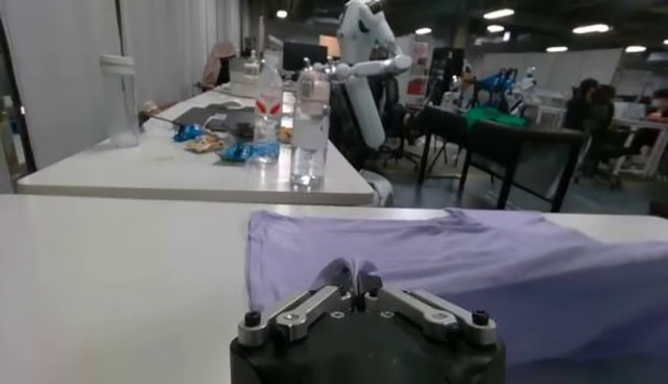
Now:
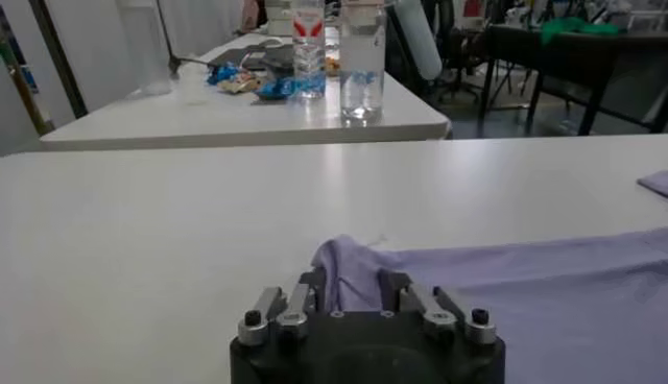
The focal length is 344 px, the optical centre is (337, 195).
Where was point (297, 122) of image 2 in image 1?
[253, 184]
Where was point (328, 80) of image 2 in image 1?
[281, 148]
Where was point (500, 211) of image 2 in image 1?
[399, 262]
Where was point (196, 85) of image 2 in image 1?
[163, 140]
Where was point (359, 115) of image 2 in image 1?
[305, 181]
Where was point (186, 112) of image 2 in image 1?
[154, 166]
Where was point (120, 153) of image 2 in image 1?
[96, 200]
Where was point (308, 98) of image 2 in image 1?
[264, 163]
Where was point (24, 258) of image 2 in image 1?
[22, 283]
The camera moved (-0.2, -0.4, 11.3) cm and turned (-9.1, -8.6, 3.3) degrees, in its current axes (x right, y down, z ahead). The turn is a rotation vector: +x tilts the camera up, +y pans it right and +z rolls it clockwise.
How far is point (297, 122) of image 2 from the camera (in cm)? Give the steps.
Match in image 1: (253, 184)
Lens distortion: small
Without the rotation = (253, 184) rotated by (9.1, 8.6, -3.3) degrees = (303, 133)
Parallax in y = 133 - 122 = 11 px
Pixels from centre = 133 - 195 = -62 px
Depth = (focal length * move down - pixels from centre * move ahead) / parallax = (344 * (-0.4) - (-62) * 11.3) / 11 = (-137.6 - (-700.6)) / 11 = 563 / 11 = 51.2 cm
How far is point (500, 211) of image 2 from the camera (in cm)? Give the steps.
Match in image 1: (399, 262)
Lens distortion: small
Without the rotation = (399, 262) rotated by (9.1, 8.6, -3.3) degrees = (455, 203)
Parallax in x = 455 - 500 = -45 px
Pixels from centre = 455 - 337 = 118 px
Depth = (focal length * move right - pixels from centre * move ahead) / parallax = (344 * (-0.2) - 118 * 11.3) / (-45) = (-68.8 - 1333.4) / (-45) = -1402.2 / (-45) = 31.2 cm
